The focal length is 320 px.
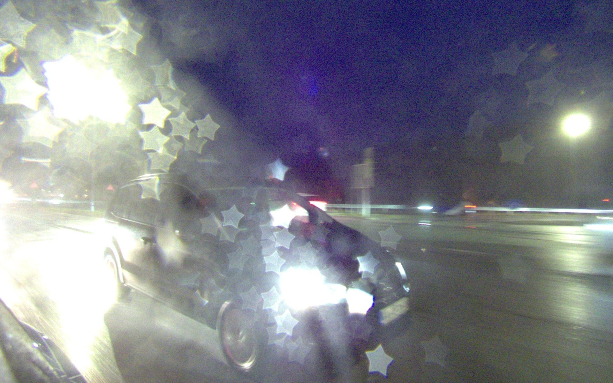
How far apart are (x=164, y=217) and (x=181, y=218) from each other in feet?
1.34

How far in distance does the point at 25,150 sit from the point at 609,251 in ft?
160

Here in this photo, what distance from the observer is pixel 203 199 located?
4.90 meters

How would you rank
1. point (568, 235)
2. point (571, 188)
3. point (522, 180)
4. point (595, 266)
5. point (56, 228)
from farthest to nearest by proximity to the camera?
1. point (571, 188)
2. point (522, 180)
3. point (56, 228)
4. point (568, 235)
5. point (595, 266)

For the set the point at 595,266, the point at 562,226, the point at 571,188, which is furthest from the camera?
the point at 571,188

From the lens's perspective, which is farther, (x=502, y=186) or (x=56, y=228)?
(x=502, y=186)

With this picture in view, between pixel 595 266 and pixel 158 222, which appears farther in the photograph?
pixel 595 266

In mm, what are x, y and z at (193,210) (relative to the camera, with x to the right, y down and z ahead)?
(-2012, 365, 5943)

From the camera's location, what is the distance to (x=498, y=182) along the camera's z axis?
17.3 metres

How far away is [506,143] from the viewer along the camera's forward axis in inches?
667

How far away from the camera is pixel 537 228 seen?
638 inches

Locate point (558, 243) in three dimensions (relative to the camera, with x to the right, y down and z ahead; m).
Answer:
(7.42, 1.49, 9.21)

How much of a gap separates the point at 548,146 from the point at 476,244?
10518 millimetres

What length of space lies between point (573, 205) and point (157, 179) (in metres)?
78.8

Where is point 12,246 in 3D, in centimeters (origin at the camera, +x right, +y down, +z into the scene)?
(-834, 157, 919)

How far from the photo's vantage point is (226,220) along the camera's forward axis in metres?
4.86

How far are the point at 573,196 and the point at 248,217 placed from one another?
91.8m

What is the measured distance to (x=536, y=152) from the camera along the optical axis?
1623cm

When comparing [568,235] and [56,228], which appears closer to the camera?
[568,235]

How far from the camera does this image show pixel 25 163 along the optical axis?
120 ft

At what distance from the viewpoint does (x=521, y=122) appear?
649 inches

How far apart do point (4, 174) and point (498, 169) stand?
4729 centimetres

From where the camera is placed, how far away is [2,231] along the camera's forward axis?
13.0 meters
